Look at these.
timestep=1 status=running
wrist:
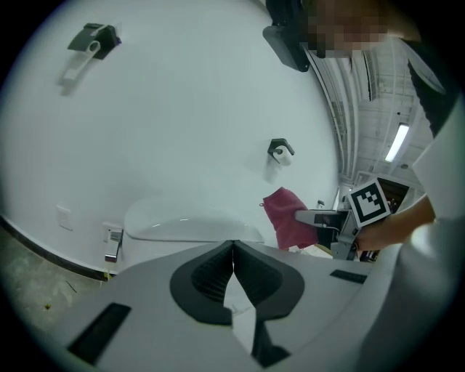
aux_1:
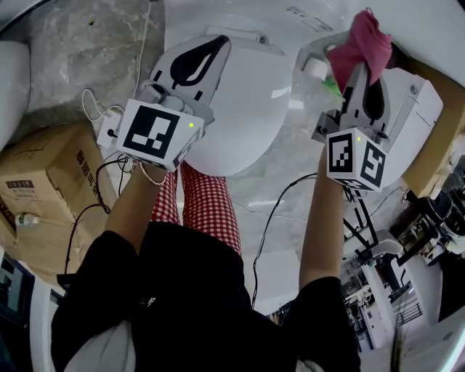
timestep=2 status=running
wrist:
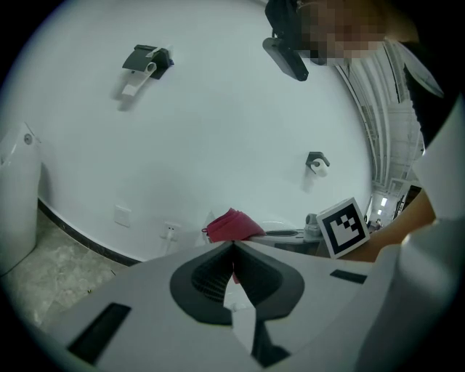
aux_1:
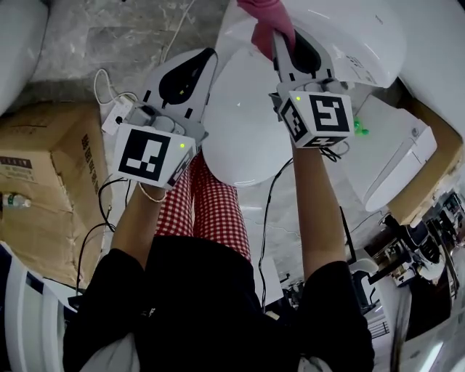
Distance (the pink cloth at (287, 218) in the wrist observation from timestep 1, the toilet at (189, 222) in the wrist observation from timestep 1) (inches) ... 9
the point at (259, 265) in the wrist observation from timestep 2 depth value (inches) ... 3
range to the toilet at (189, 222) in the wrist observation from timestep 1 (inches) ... 7
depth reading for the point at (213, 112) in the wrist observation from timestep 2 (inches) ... 17
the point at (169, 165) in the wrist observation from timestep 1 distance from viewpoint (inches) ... 15
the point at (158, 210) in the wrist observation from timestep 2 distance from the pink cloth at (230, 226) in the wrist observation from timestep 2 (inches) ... 16
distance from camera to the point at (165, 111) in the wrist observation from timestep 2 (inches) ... 15
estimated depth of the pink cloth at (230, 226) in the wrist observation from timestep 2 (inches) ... 8
